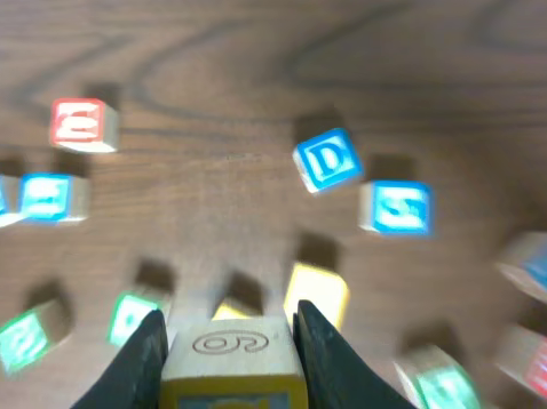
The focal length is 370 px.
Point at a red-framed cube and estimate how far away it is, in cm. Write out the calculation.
Location: (85, 133)
Edges: (50, 125), (118, 125)
Span in the image = 118 - 50 = 68 px
Real span ~ 4.5 cm
Distance from the camera = focal length * real span / span in the image = 370 * 4.5 / 68 = 24.5 cm
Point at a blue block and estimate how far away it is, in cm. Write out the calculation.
Location: (324, 157)
Edges: (301, 172), (354, 149)
Span in the image = sqrt((354 - 301)**2 + (172 - 149)**2) = 58 px
Real span ~ 3.5 cm
Distance from the camera = focal length * real span / span in the image = 370 * 3.5 / 58 = 22.3 cm
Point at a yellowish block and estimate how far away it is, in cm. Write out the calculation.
Location: (232, 368)
Edges: (165, 363), (299, 363)
Span in the image = 299 - 165 = 134 px
Real span ~ 2.7 cm
Distance from the camera = focal length * real span / span in the image = 370 * 2.7 / 134 = 7.5 cm
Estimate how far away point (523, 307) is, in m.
0.23
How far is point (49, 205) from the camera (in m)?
0.25
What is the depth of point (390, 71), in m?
0.25
